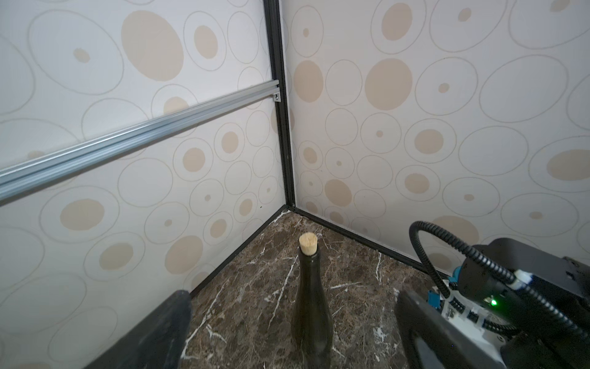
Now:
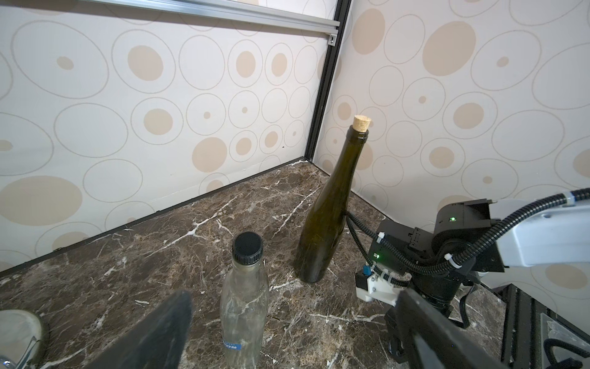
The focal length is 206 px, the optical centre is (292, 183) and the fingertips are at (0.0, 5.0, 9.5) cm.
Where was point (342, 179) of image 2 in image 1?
[308, 297]
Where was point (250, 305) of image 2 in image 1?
out of view
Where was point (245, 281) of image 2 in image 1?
out of view
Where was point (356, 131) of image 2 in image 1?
[306, 255]
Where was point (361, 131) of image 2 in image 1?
[311, 254]
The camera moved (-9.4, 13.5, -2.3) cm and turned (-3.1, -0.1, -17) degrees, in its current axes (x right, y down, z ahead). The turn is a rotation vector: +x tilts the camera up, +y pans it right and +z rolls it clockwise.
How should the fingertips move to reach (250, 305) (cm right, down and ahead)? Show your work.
Match in image 1: out of view, so can't triangulate
Estimated depth ≈ 22.3 cm
Right of the camera ≈ -4.6 cm
Down from the camera ≈ 12.3 cm
From the fingertips = (right, down, depth) − fingertips = (-4.6, 12.3, 22.3) − (0.0, 5.0, 9.5) = (-4.6, 7.3, 12.8) cm
If I closed now, would that point be between the fingertips? no
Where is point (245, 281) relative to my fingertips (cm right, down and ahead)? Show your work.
Match in image 1: out of view, so can't triangulate
Estimated depth ≈ 20.3 cm
Right of the camera ≈ -4.6 cm
Down from the camera ≈ 9.0 cm
From the fingertips = (right, down, depth) − fingertips = (-4.6, 9.0, 20.3) − (0.0, 5.0, 9.5) = (-4.6, 4.0, 10.8) cm
If I closed now, would that point be between the fingertips? no
